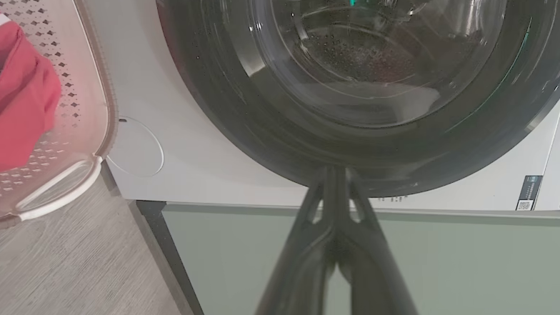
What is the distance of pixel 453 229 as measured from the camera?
1.851 feet

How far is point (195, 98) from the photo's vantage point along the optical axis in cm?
49.0

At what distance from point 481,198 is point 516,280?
0.225 metres

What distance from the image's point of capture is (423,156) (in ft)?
1.516

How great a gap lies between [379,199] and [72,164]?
1.379 feet

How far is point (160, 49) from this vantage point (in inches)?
20.66

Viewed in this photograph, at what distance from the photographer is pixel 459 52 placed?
0.402m

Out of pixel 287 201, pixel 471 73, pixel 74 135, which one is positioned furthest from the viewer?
pixel 287 201

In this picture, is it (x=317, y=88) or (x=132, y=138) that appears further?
(x=132, y=138)

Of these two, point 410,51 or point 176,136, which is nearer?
point 410,51

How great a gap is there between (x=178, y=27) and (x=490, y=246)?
59.4 cm

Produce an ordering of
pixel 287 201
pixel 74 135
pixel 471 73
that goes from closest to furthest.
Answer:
pixel 471 73
pixel 74 135
pixel 287 201

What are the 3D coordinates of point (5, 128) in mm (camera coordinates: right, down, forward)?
(-263, -28, 380)

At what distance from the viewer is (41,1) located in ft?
1.502

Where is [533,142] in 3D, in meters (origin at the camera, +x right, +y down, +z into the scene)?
(0.357, -0.022, 0.439)

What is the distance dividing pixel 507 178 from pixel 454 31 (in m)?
0.244

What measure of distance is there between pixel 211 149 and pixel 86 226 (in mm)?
278

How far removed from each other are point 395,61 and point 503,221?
336 mm

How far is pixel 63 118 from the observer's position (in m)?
0.506

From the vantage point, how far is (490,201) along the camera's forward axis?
505 mm

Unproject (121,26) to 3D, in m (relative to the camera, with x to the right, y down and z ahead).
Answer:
(-0.216, -0.182, 0.523)

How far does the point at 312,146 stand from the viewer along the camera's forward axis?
501mm
